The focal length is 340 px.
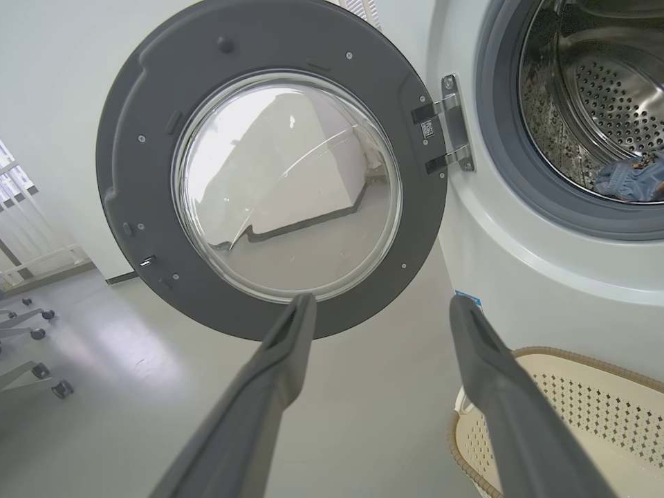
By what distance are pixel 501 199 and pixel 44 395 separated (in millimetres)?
1559

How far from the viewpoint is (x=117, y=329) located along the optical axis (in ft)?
4.94

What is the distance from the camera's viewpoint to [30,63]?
5.101ft

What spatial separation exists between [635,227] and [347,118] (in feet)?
1.14

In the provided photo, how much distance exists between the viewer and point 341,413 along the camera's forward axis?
0.67 metres

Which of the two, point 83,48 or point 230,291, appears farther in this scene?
point 83,48

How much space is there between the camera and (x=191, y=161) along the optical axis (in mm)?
410

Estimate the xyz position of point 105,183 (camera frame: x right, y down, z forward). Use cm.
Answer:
(-26.0, -7.6, 41.7)

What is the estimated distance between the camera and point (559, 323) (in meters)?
0.46

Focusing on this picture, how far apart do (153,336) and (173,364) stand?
0.29 meters

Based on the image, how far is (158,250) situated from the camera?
44.5cm

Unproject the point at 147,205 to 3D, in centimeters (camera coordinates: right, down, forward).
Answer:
(-21.6, -5.2, 42.4)

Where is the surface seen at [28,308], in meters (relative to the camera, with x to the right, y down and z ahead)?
(-1.936, 0.378, 2.320)

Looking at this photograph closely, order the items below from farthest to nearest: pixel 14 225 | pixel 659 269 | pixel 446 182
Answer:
pixel 14 225 > pixel 446 182 > pixel 659 269

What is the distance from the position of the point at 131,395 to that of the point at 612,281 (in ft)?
3.92

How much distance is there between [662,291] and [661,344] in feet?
0.22

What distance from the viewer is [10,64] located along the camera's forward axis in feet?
5.12

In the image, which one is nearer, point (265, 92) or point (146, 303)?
point (265, 92)

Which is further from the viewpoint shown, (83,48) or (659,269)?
(83,48)

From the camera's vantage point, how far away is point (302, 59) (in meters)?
0.39

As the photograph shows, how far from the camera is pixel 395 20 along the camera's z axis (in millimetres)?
417

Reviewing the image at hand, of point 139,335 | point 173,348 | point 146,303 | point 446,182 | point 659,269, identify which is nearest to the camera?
point 659,269

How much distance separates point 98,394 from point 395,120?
1.21 m
